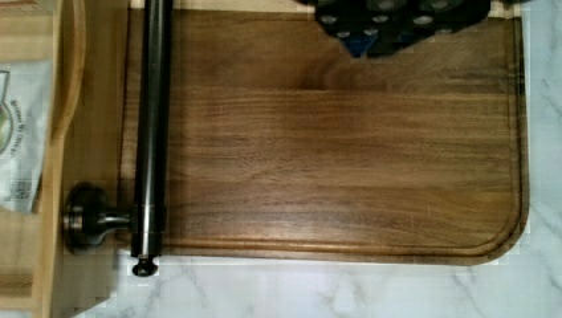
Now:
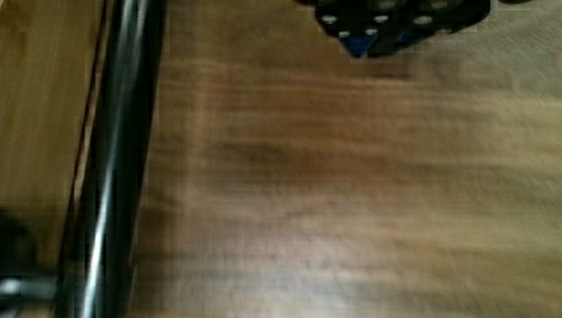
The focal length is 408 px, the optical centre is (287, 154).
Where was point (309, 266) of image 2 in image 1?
[267, 205]
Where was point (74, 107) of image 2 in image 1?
[118, 122]
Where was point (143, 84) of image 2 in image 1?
[163, 109]
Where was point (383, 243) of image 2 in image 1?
[310, 188]
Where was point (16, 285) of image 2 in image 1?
[111, 216]
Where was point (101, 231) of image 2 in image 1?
[150, 187]
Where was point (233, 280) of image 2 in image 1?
[223, 217]
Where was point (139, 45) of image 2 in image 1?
[159, 88]
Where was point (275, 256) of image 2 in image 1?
[246, 201]
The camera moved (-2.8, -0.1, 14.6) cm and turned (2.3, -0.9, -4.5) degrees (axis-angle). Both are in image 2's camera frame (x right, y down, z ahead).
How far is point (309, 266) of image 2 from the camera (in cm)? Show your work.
In image 1: (267, 205)
Lens distortion: small
Without the rotation = (267, 205) rotated by (-2.3, 0.9, 4.5) degrees = (269, 220)
Parallax in y = 220 - 266 = -46 px
Pixels from centre = 220 - 154 = 66 px
Depth = (focal length * move down - pixels from centre * move ahead) / parallax = (408 * (-0.1) - 66 * 14.6) / (-46) = (-40.8 - 963.6) / (-46) = -1004.4 / (-46) = 21.8 cm
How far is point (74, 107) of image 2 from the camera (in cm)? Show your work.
In image 1: (118, 122)
Lens distortion: small
Without the rotation = (118, 122) rotated by (-2.3, 0.9, 4.5) degrees = (128, 126)
Parallax in x = 128 - 74 = 54 px
Pixels from centre = 128 - 287 = -159 px
Depth = (focal length * move right - pixels from centre * move ahead) / parallax = (408 * (-2.8) - (-159) * 14.6) / 54 = (-1142.4 - (-2321.4)) / 54 = 1179 / 54 = 21.8 cm
